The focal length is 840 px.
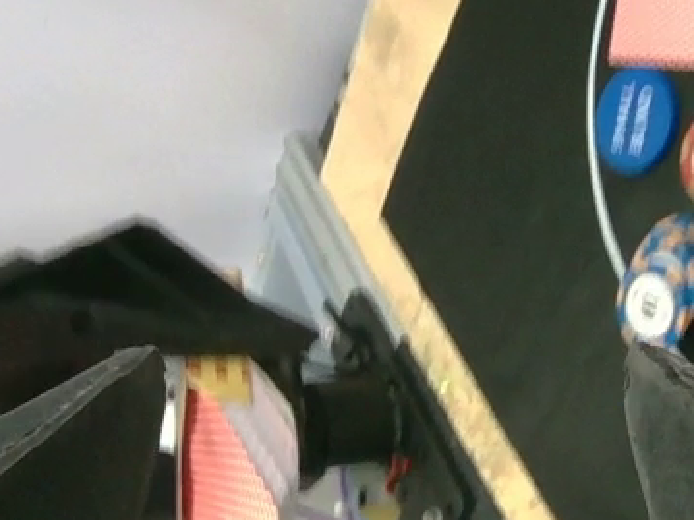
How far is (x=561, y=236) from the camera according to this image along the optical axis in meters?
0.437

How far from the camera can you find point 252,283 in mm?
859

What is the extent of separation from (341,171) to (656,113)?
0.344 meters

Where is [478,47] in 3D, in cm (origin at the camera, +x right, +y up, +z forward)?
(8.0, 12.8, 50.2)

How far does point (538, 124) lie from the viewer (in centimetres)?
45.1

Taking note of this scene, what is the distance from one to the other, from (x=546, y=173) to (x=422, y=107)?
0.141 meters

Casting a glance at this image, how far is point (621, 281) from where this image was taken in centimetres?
39.7

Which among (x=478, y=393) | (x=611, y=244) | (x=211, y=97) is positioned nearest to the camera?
(x=611, y=244)

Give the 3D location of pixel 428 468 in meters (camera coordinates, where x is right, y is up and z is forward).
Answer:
(0.054, -0.136, 0.547)

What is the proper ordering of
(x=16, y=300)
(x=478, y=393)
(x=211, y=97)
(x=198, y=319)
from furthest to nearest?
(x=211, y=97), (x=478, y=393), (x=198, y=319), (x=16, y=300)

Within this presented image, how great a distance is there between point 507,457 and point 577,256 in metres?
0.132

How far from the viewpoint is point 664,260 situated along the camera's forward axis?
0.349 meters

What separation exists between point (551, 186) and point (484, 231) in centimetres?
6.6

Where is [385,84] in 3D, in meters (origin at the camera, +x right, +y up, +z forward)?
(0.029, 0.128, 0.610)

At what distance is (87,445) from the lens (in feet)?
0.375

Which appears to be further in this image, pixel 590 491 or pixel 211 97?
pixel 211 97

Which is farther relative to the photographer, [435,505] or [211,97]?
[211,97]

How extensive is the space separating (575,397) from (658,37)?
7.18 inches

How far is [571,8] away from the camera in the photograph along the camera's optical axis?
42.5 cm

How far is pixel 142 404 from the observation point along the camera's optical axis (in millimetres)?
137

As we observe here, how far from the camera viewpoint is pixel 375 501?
24.37 inches

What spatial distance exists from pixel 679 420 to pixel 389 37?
0.523m

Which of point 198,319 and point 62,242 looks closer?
point 198,319
